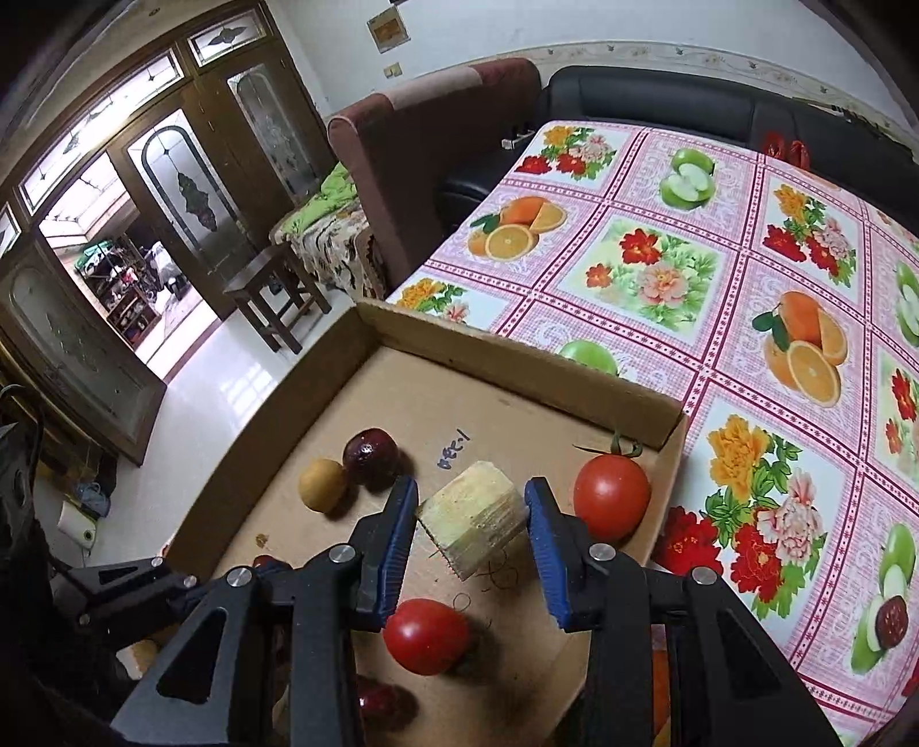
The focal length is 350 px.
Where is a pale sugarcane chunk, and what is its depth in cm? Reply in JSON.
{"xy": [480, 512], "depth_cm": 10.7}
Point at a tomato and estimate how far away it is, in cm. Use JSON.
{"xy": [425, 634], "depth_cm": 10.7}
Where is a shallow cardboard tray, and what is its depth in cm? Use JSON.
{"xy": [432, 382], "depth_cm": 20.9}
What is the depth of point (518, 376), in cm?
17.6
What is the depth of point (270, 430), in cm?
19.5
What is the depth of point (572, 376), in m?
0.151
